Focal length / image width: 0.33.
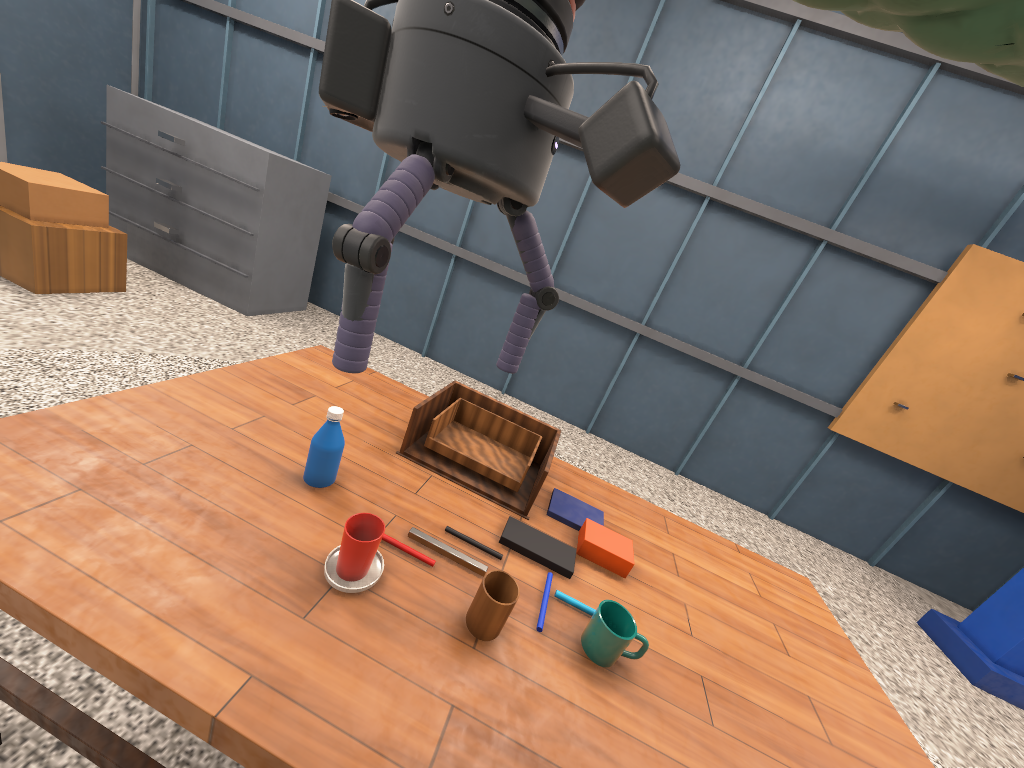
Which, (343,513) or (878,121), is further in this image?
(878,121)

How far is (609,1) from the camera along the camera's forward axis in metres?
2.92

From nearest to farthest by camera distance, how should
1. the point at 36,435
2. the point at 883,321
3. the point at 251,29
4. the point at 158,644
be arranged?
the point at 158,644, the point at 36,435, the point at 883,321, the point at 251,29

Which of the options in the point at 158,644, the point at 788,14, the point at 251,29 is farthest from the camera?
the point at 251,29

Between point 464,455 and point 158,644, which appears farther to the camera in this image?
point 464,455

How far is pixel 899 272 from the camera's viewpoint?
293.3cm

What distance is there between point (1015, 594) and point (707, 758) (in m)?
3.66

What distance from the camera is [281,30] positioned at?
3.50m

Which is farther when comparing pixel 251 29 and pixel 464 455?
pixel 251 29

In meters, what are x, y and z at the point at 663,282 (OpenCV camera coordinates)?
(1.320, -0.884, 3.301)

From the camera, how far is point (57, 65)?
11.449 ft

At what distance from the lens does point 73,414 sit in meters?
0.76

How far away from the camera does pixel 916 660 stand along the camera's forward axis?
246.5 centimetres

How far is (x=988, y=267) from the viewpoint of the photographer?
2725 millimetres

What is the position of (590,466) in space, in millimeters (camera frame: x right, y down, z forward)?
(666, 700, 3214)

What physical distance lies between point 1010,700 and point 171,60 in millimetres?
8693

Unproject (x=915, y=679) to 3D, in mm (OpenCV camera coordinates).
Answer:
(2439, 1786, 2290)

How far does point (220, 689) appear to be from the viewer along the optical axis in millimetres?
473

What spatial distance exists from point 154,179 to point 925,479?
7065 millimetres

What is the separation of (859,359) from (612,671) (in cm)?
372.2

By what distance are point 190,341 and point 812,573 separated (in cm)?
496.8

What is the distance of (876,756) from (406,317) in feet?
13.21

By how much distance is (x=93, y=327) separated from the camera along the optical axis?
7.865 feet
